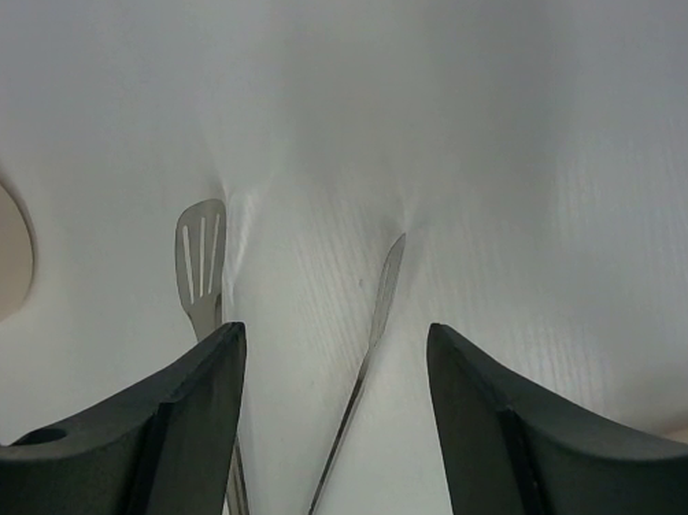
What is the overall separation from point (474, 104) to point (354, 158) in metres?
0.062

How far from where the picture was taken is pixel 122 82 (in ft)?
0.961

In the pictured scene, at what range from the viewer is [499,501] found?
0.084m

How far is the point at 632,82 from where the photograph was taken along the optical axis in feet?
0.746

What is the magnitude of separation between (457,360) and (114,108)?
26.0 cm

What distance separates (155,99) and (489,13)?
176 mm

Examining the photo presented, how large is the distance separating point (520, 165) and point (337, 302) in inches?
4.52

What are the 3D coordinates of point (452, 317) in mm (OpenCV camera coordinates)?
(55, 30, 272)

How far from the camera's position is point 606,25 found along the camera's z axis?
225 mm

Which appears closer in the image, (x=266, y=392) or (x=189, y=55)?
(x=189, y=55)

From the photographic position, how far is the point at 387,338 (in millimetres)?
285

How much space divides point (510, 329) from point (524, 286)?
0.075ft

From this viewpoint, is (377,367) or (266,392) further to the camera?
(266,392)

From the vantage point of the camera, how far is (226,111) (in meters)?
0.280

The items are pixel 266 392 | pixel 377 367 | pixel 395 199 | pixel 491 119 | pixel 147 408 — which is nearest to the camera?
pixel 147 408

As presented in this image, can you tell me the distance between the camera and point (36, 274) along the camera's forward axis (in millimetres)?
341

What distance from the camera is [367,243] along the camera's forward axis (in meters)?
0.276

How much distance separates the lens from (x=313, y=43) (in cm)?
26.0

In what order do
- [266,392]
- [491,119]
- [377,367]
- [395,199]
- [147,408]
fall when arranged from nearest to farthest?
1. [147,408]
2. [491,119]
3. [395,199]
4. [377,367]
5. [266,392]

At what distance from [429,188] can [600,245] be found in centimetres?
8.3

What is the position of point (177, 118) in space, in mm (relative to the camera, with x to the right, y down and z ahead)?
(-90, -75, 289)

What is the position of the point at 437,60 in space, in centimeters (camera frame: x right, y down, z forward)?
(4.3, -9.0, 24.6)

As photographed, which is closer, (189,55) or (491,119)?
(491,119)
